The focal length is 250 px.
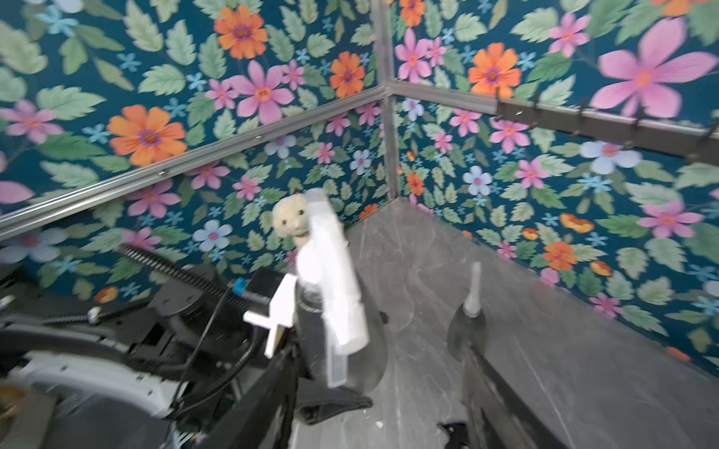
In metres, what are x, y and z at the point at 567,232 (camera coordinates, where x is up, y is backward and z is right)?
(-0.031, -0.595, 0.461)

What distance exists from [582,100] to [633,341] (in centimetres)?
49.1

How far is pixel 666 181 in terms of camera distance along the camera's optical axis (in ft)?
1.390

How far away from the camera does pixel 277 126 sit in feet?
2.133

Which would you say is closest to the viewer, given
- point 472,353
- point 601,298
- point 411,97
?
point 472,353

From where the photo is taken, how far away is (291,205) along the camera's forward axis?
712 millimetres

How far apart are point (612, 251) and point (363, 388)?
1.986 ft

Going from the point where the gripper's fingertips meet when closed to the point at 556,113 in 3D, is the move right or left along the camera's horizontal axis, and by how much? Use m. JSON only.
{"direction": "right", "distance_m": 0.347}

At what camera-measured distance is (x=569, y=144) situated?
0.512 meters

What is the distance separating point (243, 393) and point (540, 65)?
0.637 metres

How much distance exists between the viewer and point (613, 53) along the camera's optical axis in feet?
1.315

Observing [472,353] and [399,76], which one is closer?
[472,353]

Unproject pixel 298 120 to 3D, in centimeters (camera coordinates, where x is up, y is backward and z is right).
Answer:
(24.9, -67.8, -19.4)

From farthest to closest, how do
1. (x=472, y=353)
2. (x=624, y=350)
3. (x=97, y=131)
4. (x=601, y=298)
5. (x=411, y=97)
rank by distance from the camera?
(x=411, y=97), (x=601, y=298), (x=624, y=350), (x=97, y=131), (x=472, y=353)

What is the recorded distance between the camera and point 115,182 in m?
0.487

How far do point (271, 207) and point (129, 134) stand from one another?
33.7 centimetres

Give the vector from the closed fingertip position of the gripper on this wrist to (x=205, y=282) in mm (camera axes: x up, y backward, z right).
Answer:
(-6, -147, -160)

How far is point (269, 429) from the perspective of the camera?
0.075m

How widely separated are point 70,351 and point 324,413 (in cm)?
32.3

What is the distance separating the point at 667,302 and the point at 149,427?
107.7 cm

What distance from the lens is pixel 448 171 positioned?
2.603 feet

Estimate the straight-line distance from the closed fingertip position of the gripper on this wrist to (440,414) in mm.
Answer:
512

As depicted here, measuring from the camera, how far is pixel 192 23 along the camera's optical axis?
19.37 inches

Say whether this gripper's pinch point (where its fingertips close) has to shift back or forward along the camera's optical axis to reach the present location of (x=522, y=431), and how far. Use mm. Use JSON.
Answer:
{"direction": "back", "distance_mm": 33}

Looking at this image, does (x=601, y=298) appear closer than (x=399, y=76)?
Yes

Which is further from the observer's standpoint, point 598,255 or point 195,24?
point 598,255

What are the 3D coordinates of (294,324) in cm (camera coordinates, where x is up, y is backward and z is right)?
(-9.3, -23.8, -7.2)
